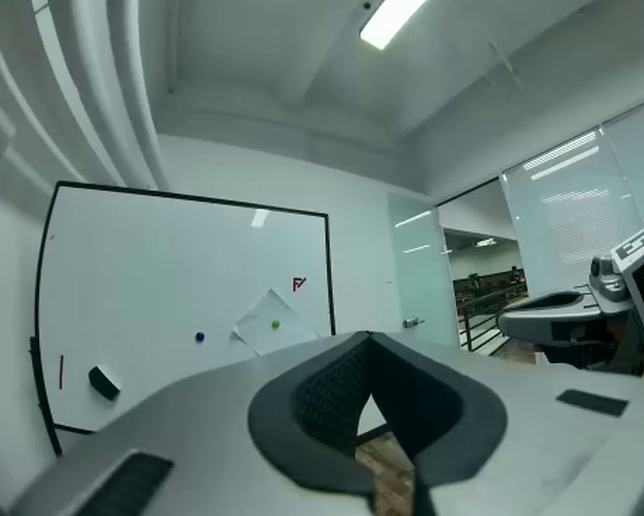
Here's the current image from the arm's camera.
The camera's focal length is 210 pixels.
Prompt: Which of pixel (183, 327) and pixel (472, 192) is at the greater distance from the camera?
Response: Pixel (472, 192)

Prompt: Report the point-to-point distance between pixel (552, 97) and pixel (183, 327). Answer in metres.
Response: 3.24 m

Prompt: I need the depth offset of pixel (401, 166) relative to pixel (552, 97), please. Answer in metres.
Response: 1.61 m

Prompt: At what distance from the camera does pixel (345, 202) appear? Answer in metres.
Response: 2.00 m

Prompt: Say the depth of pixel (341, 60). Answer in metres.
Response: 1.55 m

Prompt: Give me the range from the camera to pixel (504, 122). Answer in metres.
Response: 1.46 m

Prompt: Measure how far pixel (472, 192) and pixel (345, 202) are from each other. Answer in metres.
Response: 1.65 m

